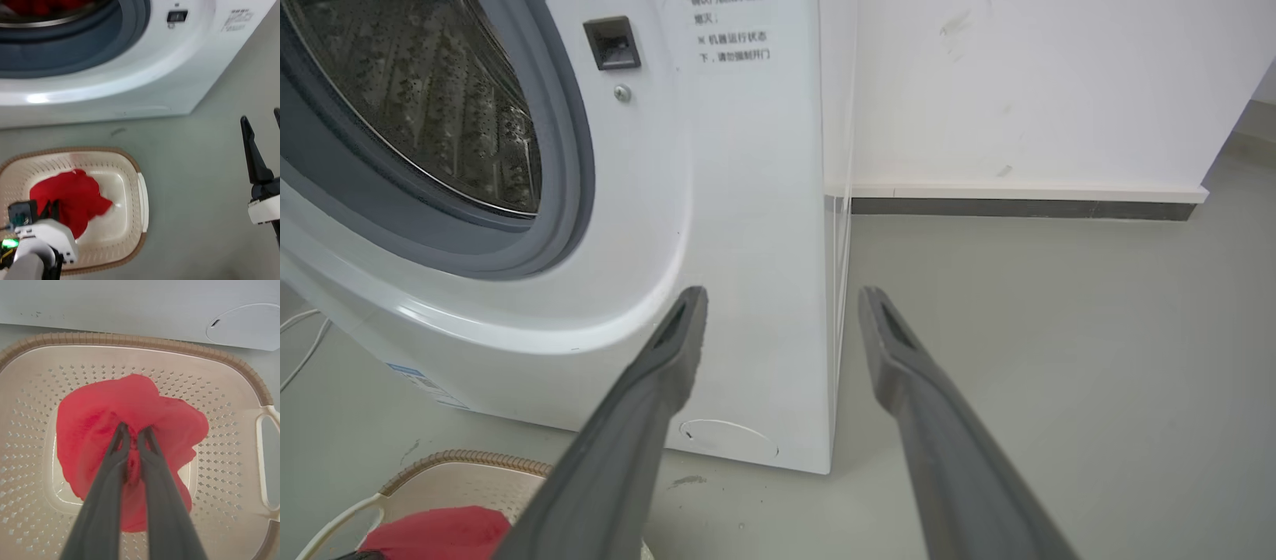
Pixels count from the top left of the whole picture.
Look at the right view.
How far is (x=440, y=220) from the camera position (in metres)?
0.360

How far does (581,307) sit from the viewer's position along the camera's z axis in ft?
1.112

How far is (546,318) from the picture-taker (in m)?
0.362

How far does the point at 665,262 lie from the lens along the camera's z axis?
10.63 inches

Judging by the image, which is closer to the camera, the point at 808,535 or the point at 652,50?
the point at 652,50

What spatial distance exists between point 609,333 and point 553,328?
0.077 metres

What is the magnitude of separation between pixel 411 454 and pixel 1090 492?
0.933 metres

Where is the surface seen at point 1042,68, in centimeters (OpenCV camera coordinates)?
(45.3, -34.9, 62.8)

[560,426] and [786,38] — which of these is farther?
[560,426]

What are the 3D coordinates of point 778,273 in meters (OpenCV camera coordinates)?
(0.001, -0.001, 0.236)

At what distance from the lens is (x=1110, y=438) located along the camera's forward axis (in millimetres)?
464

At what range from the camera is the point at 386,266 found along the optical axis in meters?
0.363

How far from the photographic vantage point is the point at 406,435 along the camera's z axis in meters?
0.576

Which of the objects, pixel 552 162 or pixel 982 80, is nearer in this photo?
pixel 552 162

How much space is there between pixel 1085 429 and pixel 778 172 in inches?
21.70

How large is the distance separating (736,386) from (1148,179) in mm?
881

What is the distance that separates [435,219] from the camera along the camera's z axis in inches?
14.16

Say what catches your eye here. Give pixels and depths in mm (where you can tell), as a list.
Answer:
- dark skirting strip (1018, 209): 800 mm
- white cord (314, 347)
